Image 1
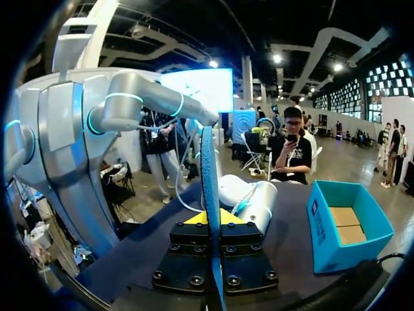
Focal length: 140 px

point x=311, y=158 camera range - 1.15 metres
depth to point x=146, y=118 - 1.50 metres
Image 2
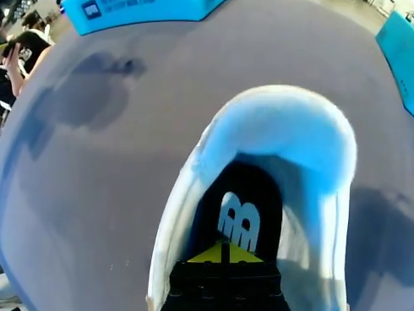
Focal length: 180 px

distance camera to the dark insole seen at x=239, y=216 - 0.11 metres
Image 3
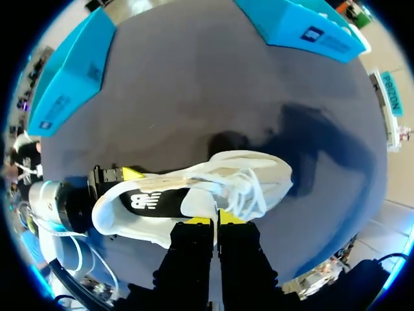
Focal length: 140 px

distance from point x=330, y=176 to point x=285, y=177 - 0.19 metres
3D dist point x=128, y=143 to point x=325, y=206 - 0.45 metres
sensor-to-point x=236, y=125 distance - 0.22 metres
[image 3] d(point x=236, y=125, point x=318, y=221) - 0.29 metres
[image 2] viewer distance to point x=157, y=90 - 0.19 metres
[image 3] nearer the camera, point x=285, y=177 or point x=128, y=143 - point x=285, y=177
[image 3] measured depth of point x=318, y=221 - 0.23 metres
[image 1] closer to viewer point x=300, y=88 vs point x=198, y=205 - point x=198, y=205
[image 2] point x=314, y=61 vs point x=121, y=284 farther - point x=314, y=61
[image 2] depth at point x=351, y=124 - 0.16 metres
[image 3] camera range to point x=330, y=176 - 0.23 metres
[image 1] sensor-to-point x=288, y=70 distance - 4.72 metres
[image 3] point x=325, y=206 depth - 0.23 metres
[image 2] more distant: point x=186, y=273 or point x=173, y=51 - point x=173, y=51
